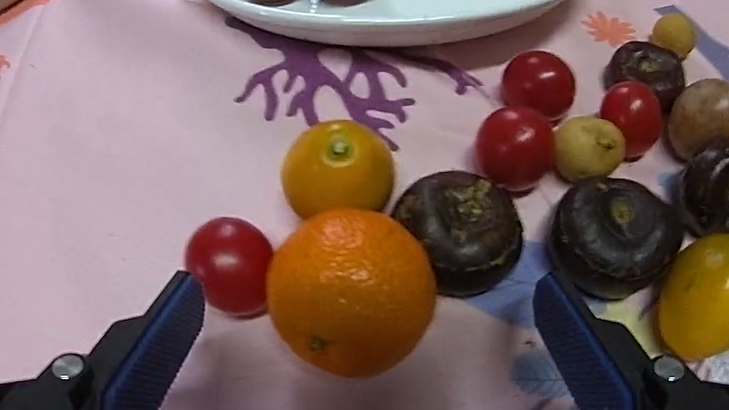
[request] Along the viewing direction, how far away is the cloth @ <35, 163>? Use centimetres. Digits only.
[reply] 17.5
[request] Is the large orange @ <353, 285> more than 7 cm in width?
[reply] No
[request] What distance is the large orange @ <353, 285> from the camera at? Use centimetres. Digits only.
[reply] 10.1
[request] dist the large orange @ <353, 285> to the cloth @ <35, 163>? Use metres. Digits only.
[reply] 0.176
